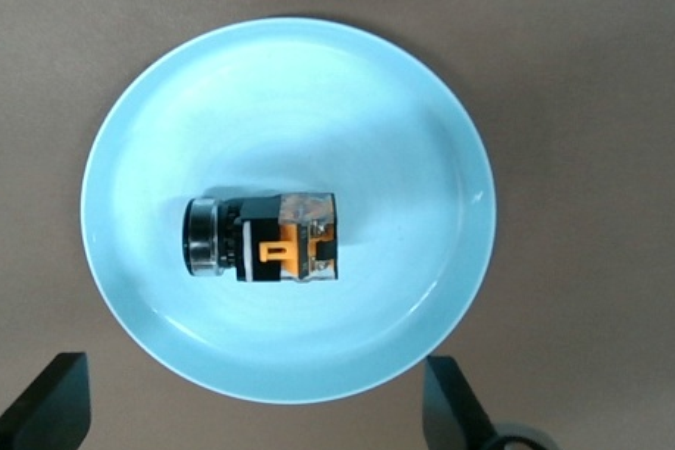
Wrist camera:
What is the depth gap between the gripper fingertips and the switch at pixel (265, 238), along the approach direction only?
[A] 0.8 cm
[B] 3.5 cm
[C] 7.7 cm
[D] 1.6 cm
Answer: [C] 7.7 cm
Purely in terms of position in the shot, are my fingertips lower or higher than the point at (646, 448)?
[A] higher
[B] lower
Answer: [A] higher
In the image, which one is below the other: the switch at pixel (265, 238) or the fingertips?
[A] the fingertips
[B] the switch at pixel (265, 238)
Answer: [A] the fingertips
